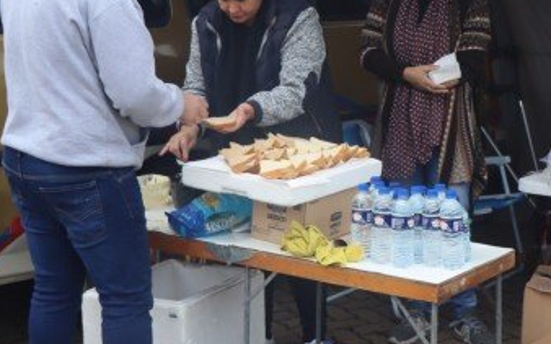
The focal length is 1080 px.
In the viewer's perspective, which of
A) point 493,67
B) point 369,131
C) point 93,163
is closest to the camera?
point 93,163

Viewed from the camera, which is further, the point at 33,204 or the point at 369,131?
the point at 369,131

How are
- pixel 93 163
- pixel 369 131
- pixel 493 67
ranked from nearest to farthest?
pixel 93 163 → pixel 369 131 → pixel 493 67

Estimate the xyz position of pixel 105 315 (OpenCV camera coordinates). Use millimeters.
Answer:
(-529, 445, 3511)

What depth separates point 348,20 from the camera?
18.6 feet

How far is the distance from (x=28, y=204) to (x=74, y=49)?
0.56 meters

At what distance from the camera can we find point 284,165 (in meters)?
3.53

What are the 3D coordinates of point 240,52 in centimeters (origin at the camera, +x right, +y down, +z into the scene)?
(-13, -46, 418)

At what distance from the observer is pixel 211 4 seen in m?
4.21

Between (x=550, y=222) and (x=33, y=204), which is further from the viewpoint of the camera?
(x=550, y=222)

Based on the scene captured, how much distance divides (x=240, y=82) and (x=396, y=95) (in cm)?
80

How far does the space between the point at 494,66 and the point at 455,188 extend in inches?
100

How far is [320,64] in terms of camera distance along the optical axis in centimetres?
414

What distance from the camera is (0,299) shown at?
18.0 feet

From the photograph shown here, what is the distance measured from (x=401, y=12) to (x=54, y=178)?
74.5 inches

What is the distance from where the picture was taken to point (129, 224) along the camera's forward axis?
346 centimetres

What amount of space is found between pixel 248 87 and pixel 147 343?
1.11 m

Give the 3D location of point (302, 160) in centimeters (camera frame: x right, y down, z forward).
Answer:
(9, -4, 360)

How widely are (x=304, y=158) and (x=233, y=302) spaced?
2.28ft

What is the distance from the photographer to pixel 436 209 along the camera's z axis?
3341mm

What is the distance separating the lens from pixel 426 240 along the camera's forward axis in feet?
11.0

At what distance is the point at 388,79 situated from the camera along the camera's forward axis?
15.1 ft

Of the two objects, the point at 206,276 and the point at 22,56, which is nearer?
the point at 22,56
